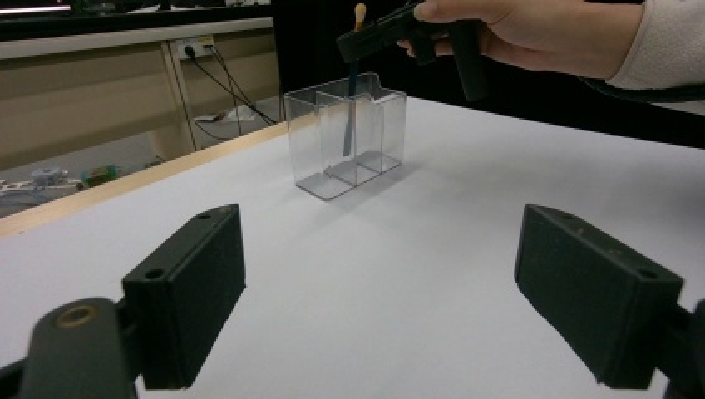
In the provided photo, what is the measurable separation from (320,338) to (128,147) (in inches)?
88.87

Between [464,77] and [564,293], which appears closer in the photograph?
[564,293]

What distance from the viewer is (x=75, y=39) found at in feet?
3.96

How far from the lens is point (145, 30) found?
1243 mm

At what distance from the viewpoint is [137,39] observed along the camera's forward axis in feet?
4.10

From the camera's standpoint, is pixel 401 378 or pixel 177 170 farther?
pixel 177 170

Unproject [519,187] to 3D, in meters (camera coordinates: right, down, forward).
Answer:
(0.184, -0.012, 0.390)

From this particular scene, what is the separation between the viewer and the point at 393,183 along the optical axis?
15.91 inches

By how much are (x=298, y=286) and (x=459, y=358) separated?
0.12m

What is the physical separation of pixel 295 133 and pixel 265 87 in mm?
1412

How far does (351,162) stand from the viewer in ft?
1.23

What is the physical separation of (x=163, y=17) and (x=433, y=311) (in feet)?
4.33

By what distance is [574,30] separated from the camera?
286 mm

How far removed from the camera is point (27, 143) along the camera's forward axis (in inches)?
50.49

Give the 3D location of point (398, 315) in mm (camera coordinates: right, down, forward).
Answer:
(32, 80, 244)

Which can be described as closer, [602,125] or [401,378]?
[401,378]

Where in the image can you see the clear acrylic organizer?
(346,138)

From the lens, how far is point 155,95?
4.945ft
